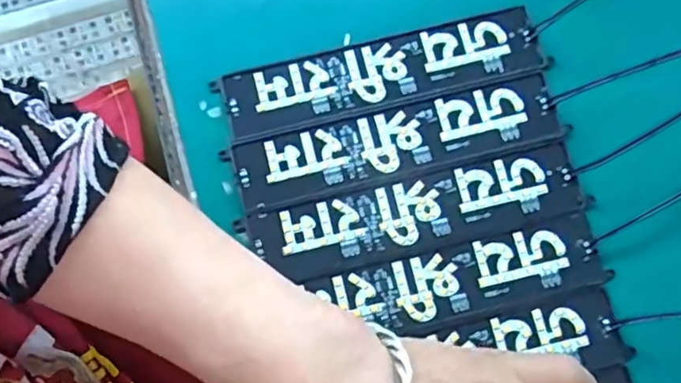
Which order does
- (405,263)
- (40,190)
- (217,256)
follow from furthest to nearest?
1. (405,263)
2. (217,256)
3. (40,190)

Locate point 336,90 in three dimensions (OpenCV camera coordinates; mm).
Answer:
(-2, -54, 330)

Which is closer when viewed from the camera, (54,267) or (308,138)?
(54,267)

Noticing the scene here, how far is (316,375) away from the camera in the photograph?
0.246 m

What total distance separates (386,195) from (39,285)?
0.542ft

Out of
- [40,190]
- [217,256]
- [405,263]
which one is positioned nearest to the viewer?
[40,190]

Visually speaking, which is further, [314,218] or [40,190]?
[314,218]

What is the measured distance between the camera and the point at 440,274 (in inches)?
12.14

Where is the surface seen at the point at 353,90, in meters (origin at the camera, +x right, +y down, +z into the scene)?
(0.007, -0.054, 0.330)

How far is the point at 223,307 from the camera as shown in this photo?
24.6 centimetres

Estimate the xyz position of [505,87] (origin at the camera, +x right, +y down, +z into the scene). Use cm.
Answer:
(8.8, -5.5, 32.9)

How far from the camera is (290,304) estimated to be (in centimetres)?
25.8

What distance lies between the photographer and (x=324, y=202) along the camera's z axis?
0.314 metres

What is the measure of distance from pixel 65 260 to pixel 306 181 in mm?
125

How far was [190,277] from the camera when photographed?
247 millimetres

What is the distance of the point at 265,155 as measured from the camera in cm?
32.2

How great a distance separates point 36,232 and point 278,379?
10.8cm

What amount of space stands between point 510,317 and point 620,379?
0.060 meters

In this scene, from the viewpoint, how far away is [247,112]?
0.328 metres

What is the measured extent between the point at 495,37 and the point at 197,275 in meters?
0.205

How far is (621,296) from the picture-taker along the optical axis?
1.020ft
